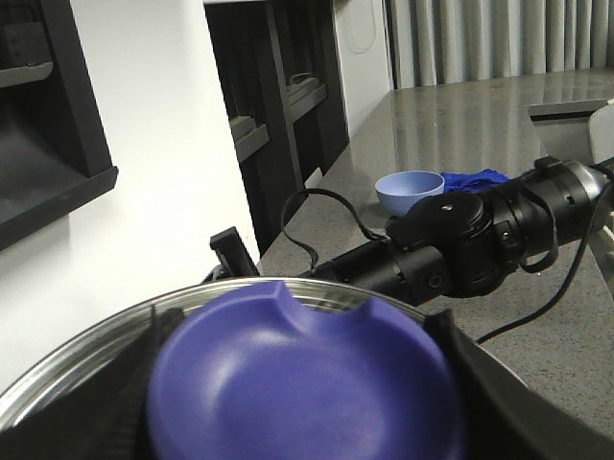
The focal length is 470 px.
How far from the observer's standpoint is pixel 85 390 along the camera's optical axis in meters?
0.074

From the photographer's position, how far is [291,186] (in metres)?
1.841

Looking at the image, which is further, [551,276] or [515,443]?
[551,276]

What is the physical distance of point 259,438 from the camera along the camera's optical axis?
79 millimetres

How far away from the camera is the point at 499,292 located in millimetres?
722

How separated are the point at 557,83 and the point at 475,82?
42.3cm

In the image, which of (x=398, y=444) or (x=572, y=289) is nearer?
(x=398, y=444)

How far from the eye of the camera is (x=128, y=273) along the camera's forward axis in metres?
0.586

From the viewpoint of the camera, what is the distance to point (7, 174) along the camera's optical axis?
0.397 metres

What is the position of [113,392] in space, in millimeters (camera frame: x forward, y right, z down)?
(73, -30, 28)

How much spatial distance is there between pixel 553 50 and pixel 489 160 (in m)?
1.310

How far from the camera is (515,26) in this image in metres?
2.241

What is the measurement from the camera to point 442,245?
13.05 inches

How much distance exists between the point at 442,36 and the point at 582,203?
88.05 inches

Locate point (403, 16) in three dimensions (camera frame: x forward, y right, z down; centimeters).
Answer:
(235.9, 47.6, -95.8)

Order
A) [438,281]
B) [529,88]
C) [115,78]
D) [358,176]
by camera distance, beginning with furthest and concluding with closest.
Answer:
[529,88]
[358,176]
[115,78]
[438,281]

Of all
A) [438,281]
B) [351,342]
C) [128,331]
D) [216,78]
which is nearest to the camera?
[351,342]

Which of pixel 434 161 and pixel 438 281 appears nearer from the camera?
pixel 438 281

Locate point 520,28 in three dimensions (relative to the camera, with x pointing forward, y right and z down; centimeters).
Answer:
(225.2, 100.9, -85.8)

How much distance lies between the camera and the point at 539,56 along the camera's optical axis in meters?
2.244

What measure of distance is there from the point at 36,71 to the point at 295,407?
404mm

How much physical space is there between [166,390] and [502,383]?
5.5cm

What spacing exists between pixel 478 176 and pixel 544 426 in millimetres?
1072
